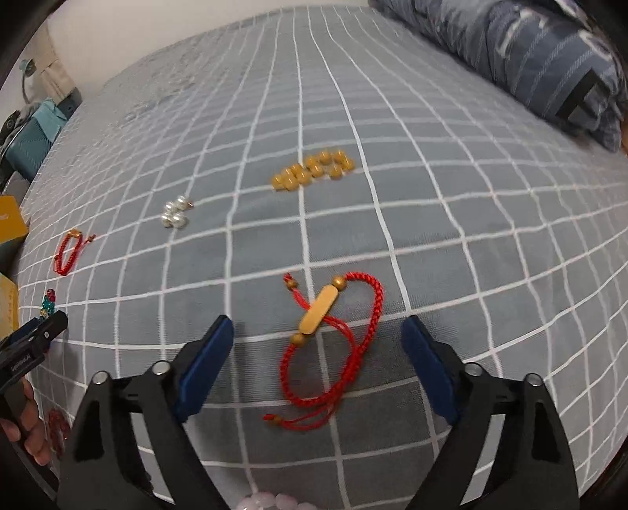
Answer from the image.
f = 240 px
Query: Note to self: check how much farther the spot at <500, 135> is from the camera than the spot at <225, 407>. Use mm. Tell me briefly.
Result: 84mm farther.
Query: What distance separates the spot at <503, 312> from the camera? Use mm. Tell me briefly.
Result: It's about 115mm away.
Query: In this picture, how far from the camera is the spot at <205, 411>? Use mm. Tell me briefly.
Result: Roughly 103mm from the viewpoint.
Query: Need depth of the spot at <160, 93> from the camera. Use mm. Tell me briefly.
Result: Approximately 374mm.
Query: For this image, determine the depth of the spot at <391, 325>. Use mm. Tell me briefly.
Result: 120mm.
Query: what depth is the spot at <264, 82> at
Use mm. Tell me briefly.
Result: 304mm or so.
